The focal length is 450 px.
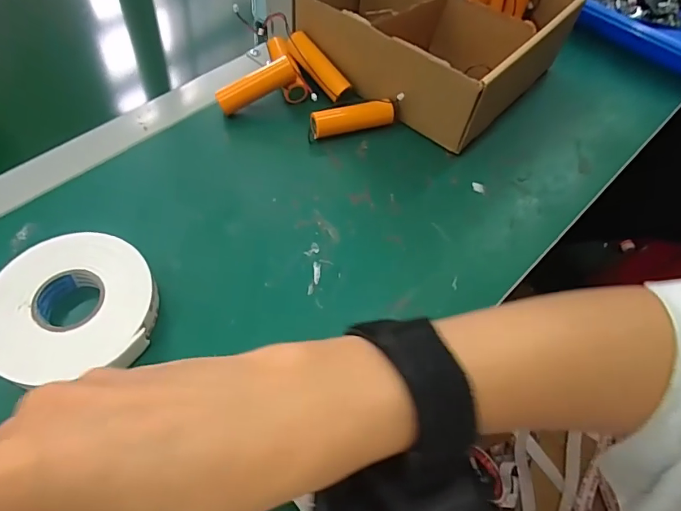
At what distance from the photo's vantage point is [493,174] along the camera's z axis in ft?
1.287

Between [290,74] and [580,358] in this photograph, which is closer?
[580,358]

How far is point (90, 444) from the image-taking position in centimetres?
12.5

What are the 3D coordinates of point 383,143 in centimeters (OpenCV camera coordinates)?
(3.7, -9.8, 40.1)

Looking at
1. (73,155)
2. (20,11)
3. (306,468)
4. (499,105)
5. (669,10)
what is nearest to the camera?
(306,468)

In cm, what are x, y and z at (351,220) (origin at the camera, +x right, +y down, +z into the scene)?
(0.8, -2.7, 35.0)

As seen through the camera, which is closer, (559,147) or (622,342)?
(622,342)

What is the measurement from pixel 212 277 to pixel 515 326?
0.209m

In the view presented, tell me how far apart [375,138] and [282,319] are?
192mm

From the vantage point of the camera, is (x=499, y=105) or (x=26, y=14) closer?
(x=499, y=105)

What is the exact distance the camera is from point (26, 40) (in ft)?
3.801

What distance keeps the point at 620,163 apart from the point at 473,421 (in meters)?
0.358

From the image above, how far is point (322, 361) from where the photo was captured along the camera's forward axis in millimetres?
148

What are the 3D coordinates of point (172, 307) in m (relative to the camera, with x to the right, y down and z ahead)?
(-0.114, 0.035, 0.299)

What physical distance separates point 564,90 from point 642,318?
349mm

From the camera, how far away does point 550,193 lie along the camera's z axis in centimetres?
38.3

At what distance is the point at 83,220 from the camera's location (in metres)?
0.333

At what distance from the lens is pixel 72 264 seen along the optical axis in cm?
28.8

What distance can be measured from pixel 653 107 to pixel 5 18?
1.370 m

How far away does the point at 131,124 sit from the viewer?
15.29 inches

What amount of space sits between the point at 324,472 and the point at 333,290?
18.7cm

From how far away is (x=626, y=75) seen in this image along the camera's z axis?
1.610 feet

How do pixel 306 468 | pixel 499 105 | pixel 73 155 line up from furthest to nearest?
pixel 499 105 > pixel 73 155 > pixel 306 468
